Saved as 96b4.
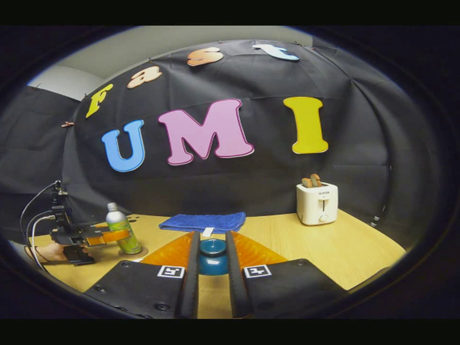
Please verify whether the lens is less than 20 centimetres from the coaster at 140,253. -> No
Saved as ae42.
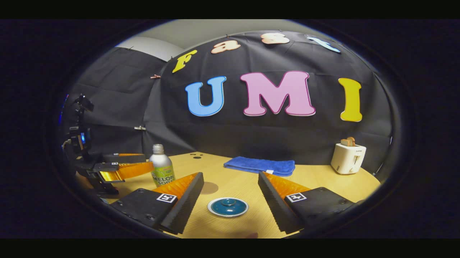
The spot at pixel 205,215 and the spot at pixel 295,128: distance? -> Roughly 52 centimetres
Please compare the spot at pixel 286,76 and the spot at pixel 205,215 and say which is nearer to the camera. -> The spot at pixel 205,215
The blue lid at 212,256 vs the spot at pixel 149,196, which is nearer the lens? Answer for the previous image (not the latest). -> The blue lid at 212,256
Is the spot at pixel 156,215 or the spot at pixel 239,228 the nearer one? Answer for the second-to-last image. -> The spot at pixel 239,228
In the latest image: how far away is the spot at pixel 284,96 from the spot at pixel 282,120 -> Roughly 13 centimetres
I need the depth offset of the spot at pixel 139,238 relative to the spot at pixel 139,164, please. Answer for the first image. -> Roughly -18 centimetres
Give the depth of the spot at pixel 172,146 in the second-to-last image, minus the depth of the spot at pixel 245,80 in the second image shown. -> 8 centimetres
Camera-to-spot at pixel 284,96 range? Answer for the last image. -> Roughly 42 centimetres
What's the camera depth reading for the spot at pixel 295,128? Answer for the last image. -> Roughly 44 centimetres
